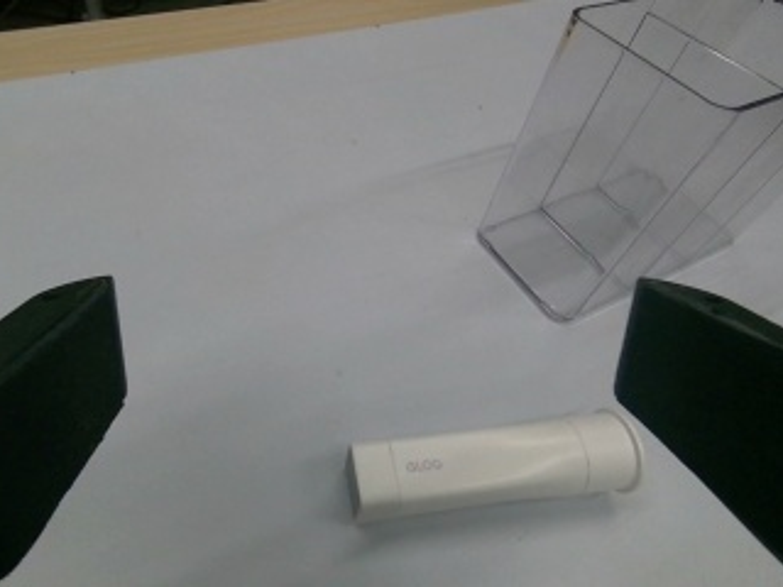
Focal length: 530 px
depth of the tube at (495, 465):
15.8cm
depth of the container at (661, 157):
16.4cm
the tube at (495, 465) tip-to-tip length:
9.0cm
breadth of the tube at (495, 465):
2.2cm
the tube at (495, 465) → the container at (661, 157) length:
10.8cm
